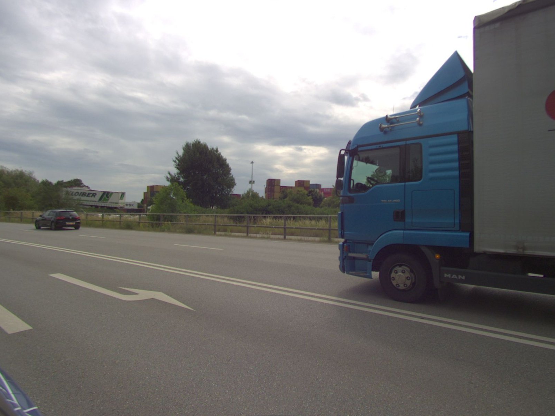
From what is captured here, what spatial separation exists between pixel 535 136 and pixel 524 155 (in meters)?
0.25

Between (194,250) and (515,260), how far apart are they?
10.1 meters

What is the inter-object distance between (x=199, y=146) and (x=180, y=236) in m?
39.8

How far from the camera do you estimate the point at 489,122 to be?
467 cm

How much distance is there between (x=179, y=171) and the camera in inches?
2186

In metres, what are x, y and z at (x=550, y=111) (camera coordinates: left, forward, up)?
(-3.35, 4.26, 1.16)

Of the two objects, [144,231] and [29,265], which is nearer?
[29,265]

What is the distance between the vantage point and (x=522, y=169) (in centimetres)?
436

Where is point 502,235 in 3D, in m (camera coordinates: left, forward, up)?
(-2.91, 4.48, -0.35)

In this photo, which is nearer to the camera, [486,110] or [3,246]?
[486,110]

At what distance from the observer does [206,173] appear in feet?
178

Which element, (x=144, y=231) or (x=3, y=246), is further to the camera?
(x=144, y=231)

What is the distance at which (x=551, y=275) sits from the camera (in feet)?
15.2

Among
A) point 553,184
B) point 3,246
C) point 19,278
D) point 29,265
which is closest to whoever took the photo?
point 553,184

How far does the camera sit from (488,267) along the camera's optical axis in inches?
182

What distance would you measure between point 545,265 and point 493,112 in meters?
2.00

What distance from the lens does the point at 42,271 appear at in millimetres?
8271

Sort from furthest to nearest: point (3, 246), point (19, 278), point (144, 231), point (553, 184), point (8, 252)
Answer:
point (144, 231), point (3, 246), point (8, 252), point (19, 278), point (553, 184)

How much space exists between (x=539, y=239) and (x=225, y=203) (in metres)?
53.7

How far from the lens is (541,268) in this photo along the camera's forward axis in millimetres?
4240

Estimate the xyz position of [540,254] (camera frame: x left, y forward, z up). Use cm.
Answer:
(-321, 424, -55)

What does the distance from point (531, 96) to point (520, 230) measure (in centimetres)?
169

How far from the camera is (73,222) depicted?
2354 centimetres
